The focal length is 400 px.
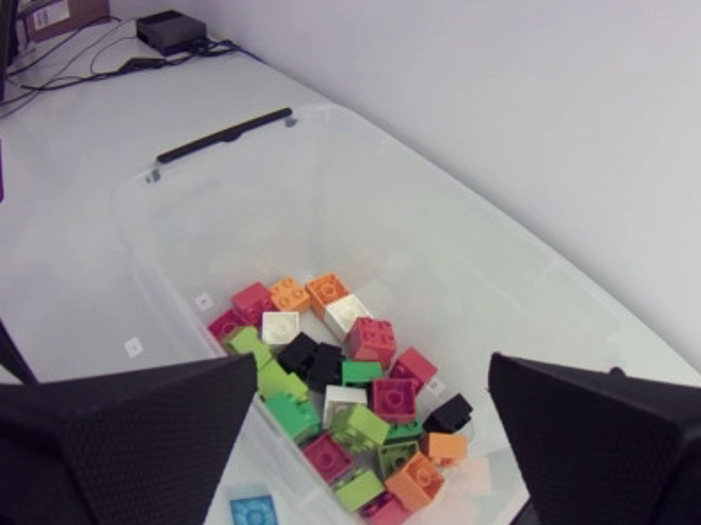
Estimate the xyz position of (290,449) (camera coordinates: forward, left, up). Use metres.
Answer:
(0.138, 0.023, -0.069)

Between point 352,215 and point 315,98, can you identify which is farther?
point 315,98

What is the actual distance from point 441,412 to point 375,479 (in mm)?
76

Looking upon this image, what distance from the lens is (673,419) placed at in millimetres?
40

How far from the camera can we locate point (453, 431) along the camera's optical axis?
29.0 centimetres

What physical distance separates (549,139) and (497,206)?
13.1cm

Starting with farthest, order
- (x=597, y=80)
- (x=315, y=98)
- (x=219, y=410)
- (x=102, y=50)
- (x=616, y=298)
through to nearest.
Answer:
(x=102, y=50)
(x=315, y=98)
(x=616, y=298)
(x=597, y=80)
(x=219, y=410)

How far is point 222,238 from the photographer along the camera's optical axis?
12.01 inches

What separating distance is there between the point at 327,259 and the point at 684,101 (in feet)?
1.334

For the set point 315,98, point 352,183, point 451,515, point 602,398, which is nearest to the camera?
point 602,398

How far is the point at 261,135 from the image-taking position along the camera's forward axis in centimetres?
27.4

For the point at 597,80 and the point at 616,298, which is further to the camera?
the point at 616,298

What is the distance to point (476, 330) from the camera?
0.275 m

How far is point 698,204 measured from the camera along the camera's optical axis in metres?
0.317

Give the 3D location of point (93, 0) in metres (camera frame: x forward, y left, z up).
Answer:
(1.391, 1.317, 1.292)

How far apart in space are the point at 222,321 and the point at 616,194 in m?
0.447

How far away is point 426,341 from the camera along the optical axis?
0.324 m

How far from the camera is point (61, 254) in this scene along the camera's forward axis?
395 millimetres

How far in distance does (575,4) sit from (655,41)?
9.7 centimetres

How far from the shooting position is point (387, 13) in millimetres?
503

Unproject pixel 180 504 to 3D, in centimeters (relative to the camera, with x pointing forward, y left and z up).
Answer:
(6.5, 3.5, -4.8)

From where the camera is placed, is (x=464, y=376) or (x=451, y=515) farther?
(x=464, y=376)

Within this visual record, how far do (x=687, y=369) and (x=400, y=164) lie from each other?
456mm
